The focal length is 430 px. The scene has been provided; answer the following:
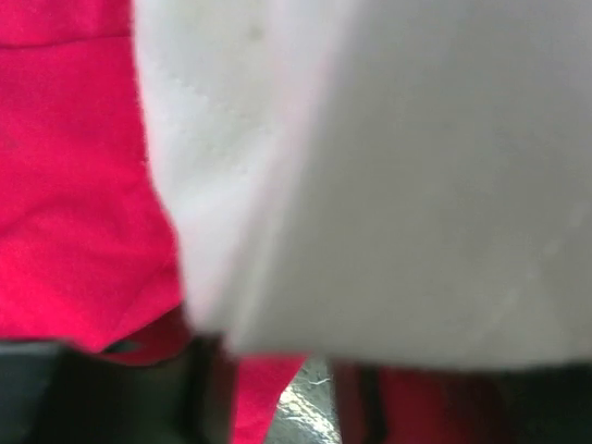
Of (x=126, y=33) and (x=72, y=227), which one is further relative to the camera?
(x=72, y=227)

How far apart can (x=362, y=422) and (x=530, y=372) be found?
5.7 cm

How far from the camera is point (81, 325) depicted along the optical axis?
18.3cm

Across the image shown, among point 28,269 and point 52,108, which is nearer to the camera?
point 52,108

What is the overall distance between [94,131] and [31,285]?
78 millimetres

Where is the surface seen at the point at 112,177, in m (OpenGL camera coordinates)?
(-0.070, 0.017, -0.160)

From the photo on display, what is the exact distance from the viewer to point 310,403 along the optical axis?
0.169m

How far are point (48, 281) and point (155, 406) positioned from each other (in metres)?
0.153

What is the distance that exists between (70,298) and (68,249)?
0.023m

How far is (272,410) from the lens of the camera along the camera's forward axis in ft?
0.541

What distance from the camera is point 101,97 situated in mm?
152

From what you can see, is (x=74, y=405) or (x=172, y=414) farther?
(x=172, y=414)

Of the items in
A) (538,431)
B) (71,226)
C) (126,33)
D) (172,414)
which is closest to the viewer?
(538,431)

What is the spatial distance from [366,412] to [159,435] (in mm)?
37

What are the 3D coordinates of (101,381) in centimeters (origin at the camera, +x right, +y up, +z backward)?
(-2.0, -1.7, -4.4)

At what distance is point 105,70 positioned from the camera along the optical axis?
14.9 centimetres

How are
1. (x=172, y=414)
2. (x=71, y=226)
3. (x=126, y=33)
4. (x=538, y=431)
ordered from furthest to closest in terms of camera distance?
(x=71, y=226)
(x=126, y=33)
(x=172, y=414)
(x=538, y=431)

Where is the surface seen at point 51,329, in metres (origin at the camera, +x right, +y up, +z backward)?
(-0.109, -0.048, -0.187)

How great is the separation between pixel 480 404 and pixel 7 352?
0.042m

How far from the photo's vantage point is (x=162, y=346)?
7.6cm

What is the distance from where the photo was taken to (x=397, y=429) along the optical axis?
0.061m

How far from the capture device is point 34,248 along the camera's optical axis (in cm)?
17.5

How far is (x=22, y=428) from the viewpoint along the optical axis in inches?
1.31
